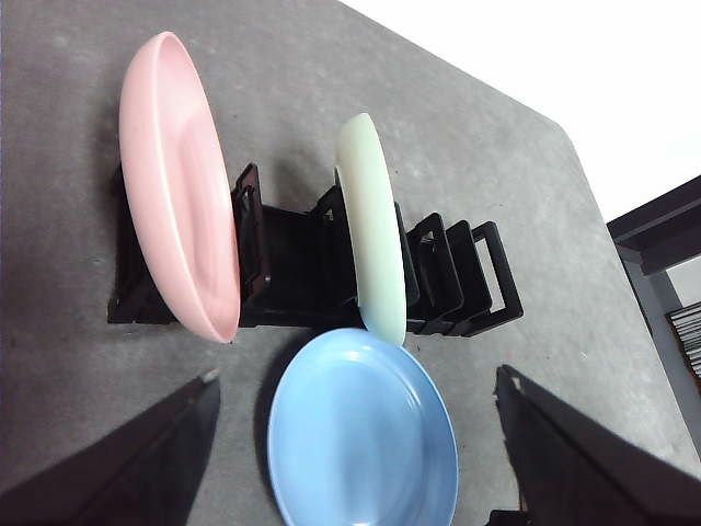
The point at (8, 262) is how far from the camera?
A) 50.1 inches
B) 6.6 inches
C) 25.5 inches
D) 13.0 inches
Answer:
D) 13.0 inches
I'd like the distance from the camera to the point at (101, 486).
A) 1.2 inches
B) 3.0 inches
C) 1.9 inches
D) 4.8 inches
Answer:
B) 3.0 inches
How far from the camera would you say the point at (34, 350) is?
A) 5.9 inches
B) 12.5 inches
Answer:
B) 12.5 inches
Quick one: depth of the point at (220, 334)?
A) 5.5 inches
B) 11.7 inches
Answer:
B) 11.7 inches
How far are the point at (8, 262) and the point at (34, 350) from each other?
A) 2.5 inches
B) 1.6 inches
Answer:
A) 2.5 inches
